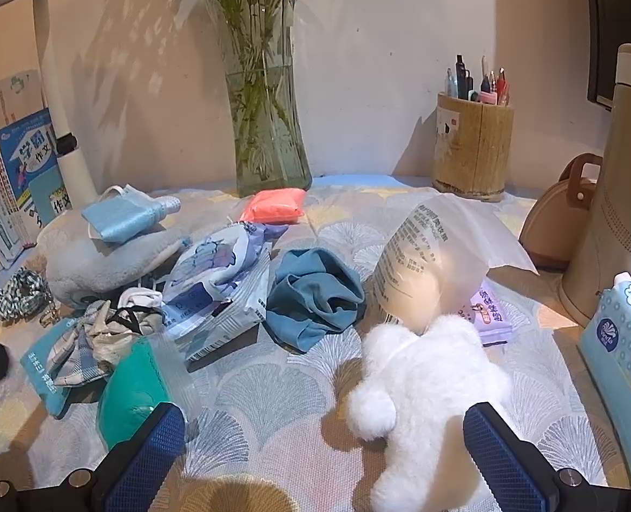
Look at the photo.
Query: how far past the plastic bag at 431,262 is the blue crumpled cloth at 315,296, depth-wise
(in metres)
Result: 0.03 meters
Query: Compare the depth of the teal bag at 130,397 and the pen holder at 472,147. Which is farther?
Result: the pen holder
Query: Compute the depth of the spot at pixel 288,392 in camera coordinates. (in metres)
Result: 0.16 meters
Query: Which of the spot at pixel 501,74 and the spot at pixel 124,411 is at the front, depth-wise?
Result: the spot at pixel 124,411
